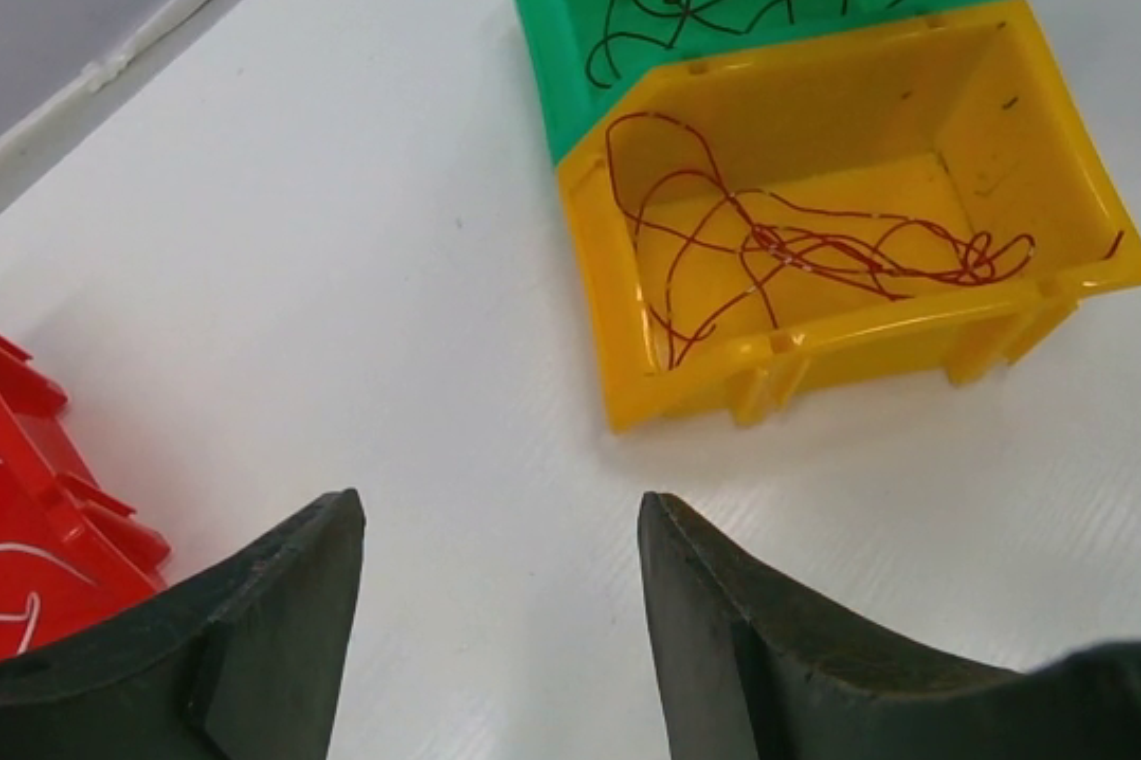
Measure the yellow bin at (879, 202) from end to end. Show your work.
Real size ≈ 18.1 cm
Edge pixels: (582, 268), (1102, 168)
Size in the image = √((1102 - 582)² + (268 - 168)²) = 530 px
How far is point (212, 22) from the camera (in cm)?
46.3
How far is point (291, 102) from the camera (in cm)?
42.0
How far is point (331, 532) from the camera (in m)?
0.13
